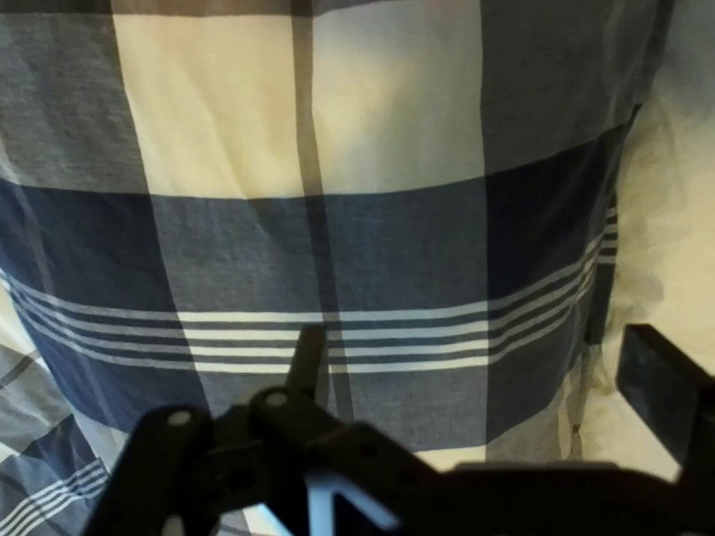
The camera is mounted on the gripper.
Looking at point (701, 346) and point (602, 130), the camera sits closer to point (602, 130).
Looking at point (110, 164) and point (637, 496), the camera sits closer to point (637, 496).
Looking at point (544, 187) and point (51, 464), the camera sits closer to point (544, 187).
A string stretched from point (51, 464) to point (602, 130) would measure 0.716 m.
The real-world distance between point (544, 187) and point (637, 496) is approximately 0.183 m.
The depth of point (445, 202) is 0.240 m.
